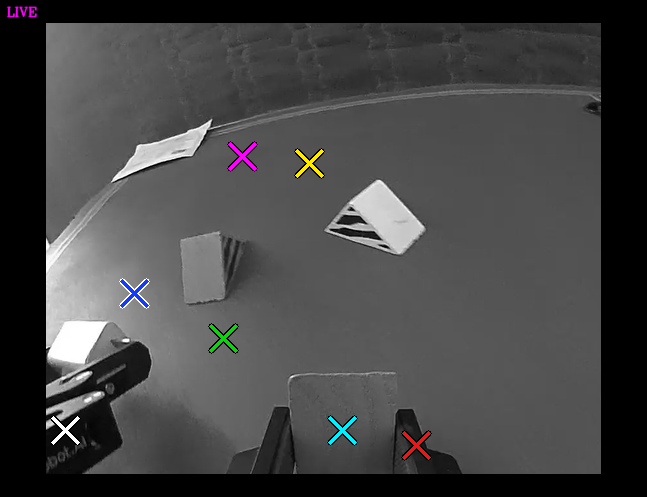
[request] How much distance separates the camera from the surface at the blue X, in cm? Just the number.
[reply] 26.3
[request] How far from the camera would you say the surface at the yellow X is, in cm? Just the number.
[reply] 35.8
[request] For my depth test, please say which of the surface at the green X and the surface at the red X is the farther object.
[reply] surface at the green X
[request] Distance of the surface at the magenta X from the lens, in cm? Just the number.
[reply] 42.1
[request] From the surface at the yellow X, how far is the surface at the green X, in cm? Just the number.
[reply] 20.3
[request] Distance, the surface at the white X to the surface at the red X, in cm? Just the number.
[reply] 9.8
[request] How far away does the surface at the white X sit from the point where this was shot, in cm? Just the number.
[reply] 8.6
